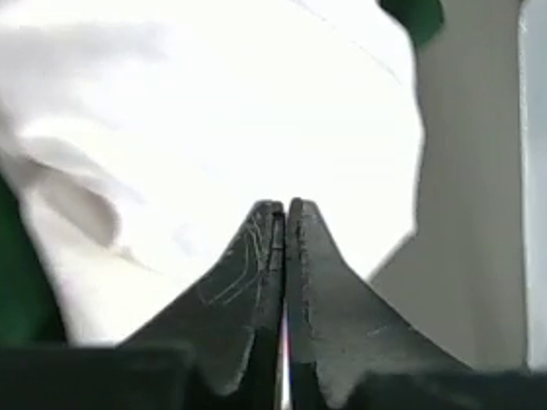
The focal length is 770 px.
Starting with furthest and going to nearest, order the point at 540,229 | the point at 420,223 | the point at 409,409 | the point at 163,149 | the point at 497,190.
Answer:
the point at 540,229 > the point at 497,190 > the point at 420,223 > the point at 163,149 > the point at 409,409

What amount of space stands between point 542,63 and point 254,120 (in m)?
0.370

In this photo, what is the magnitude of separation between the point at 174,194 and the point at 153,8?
0.054 meters

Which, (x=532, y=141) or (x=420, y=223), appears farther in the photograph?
(x=532, y=141)

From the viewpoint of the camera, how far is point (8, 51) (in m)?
0.181

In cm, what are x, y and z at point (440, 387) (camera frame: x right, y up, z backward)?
(0.7, -0.8, -3.4)

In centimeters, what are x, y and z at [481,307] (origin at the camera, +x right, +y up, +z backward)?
(15.0, -7.3, -55.9)

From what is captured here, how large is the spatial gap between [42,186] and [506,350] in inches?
19.36

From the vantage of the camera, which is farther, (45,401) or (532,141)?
(532,141)

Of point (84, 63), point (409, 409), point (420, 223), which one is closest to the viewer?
point (409, 409)

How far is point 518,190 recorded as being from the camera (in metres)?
0.567

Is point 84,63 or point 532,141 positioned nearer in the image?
point 84,63

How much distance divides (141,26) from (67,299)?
79 mm

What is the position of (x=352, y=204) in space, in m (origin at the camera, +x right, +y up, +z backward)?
(0.033, 0.001, -0.319)

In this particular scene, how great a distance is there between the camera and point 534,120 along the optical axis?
564 mm

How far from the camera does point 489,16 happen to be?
480 millimetres

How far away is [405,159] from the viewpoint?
0.343 m

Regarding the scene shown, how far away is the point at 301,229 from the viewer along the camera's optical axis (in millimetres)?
125

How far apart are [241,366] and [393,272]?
15.32 inches

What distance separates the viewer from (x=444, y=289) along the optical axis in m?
0.507

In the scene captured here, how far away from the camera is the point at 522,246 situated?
0.593m

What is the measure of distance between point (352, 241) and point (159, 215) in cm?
12.9

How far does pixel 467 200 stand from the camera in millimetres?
508
